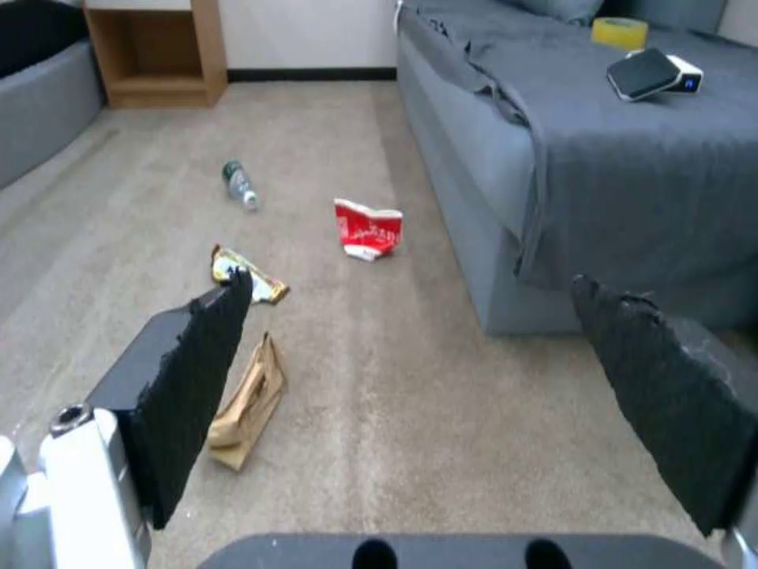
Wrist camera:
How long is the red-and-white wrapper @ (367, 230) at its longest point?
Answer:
15.6 centimeters.
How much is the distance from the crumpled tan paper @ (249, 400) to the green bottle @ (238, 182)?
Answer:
62.7 centimeters.
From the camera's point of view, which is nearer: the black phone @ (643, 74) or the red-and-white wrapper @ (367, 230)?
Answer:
The black phone.
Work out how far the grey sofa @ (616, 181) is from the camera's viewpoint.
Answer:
51.9 centimeters.
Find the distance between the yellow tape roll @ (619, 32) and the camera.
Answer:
88.4 centimeters.
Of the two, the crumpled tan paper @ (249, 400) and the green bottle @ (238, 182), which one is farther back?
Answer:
The green bottle.
